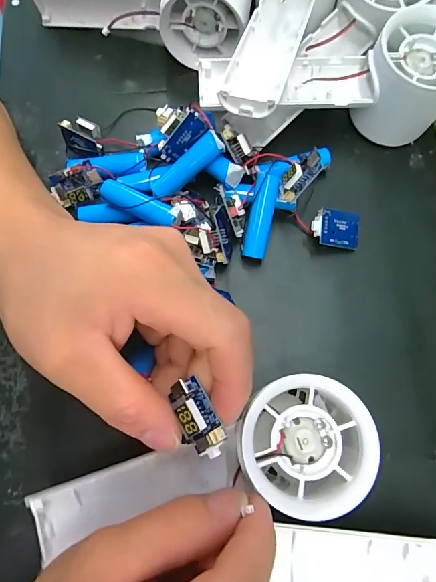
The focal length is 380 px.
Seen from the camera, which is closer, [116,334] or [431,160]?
[116,334]

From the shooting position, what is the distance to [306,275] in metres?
0.239

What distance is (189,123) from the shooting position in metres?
0.216

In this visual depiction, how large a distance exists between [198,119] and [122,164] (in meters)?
0.059

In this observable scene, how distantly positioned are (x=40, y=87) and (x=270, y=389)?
0.905 ft

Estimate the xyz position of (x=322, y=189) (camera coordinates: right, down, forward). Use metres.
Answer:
(0.070, -0.068, 0.254)

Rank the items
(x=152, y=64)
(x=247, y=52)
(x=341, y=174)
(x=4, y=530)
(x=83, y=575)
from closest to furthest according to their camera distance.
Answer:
(x=83, y=575) < (x=4, y=530) < (x=247, y=52) < (x=341, y=174) < (x=152, y=64)

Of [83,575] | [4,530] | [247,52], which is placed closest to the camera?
[83,575]

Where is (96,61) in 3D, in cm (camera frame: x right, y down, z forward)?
(-9.1, -17.2, 28.4)

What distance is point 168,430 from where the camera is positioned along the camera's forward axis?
0.144 m

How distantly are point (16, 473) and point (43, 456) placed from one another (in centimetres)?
1.5

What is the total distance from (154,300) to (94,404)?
4.6 centimetres

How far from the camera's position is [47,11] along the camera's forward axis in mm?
280

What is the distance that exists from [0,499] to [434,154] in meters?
0.338

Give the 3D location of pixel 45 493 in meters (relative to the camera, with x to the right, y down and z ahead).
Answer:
(-0.080, 0.094, 0.176)

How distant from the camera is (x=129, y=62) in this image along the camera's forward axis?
0.283 m

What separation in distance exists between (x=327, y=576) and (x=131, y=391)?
0.423 ft

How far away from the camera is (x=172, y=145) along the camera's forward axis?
223 mm

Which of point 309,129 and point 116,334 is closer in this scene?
point 116,334

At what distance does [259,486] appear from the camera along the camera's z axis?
15.6 centimetres

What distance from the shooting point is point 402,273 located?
0.241 meters

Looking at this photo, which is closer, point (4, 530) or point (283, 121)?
point (4, 530)

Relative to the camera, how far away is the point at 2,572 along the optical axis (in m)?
0.190
